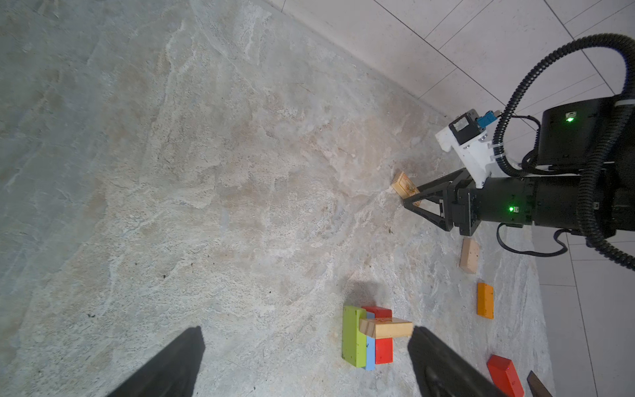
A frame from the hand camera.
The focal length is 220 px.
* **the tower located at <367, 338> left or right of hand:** right
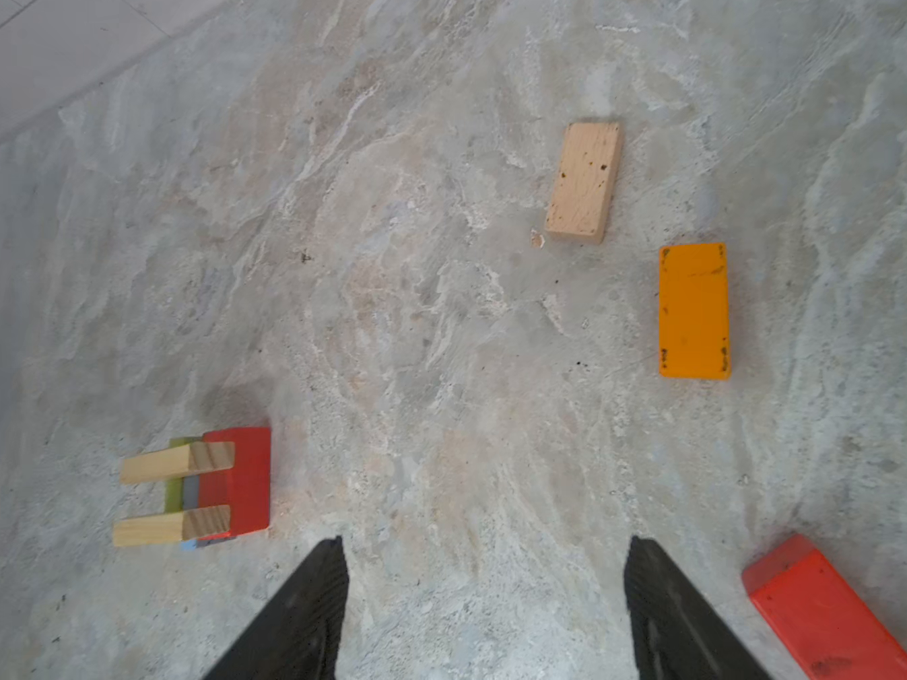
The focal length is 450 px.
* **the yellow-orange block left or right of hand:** right
